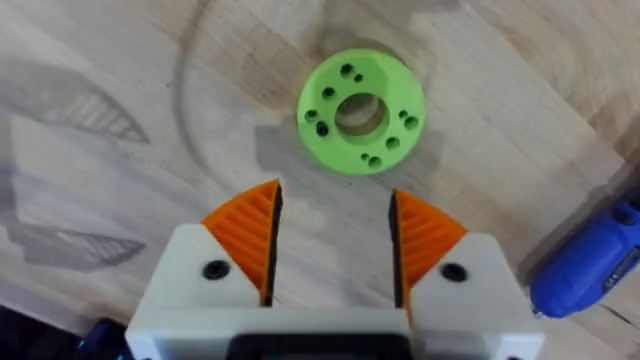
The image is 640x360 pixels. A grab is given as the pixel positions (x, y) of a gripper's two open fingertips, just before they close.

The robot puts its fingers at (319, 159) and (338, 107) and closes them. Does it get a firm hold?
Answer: No

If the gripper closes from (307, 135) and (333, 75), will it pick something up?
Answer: No

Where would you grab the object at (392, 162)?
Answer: [[336, 176], [360, 108]]

